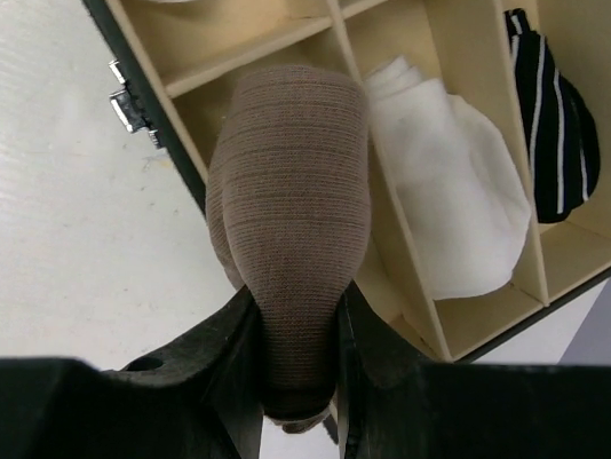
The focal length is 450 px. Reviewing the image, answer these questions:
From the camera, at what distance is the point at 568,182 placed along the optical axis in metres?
0.201

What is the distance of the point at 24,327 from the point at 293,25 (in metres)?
0.164

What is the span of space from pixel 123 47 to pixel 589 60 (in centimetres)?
19.1

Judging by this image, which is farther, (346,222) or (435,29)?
(435,29)

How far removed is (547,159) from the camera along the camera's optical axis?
197mm

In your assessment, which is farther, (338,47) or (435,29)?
(435,29)

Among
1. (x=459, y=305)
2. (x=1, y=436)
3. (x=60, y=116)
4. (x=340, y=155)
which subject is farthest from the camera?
(x=459, y=305)

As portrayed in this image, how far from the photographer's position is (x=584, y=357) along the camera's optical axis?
13.52 inches

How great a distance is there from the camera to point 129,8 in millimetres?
157

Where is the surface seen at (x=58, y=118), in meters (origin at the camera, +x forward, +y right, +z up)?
(0.167, -0.091, 0.041)

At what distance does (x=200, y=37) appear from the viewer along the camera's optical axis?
16.9cm

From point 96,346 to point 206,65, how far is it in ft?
0.445

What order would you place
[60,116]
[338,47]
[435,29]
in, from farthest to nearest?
[435,29] → [60,116] → [338,47]

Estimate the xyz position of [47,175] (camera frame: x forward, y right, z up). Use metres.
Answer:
(0.173, -0.098, 0.020)

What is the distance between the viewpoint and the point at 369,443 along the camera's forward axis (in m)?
0.030

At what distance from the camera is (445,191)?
0.581ft

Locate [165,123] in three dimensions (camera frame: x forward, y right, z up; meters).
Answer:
(0.135, -0.042, 0.032)

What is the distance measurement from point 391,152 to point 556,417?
149mm

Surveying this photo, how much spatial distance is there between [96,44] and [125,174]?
49mm

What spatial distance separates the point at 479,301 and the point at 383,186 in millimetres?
101

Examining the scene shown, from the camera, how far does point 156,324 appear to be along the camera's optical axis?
0.687 ft

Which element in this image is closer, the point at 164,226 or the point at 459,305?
the point at 164,226

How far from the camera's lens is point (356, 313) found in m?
0.102
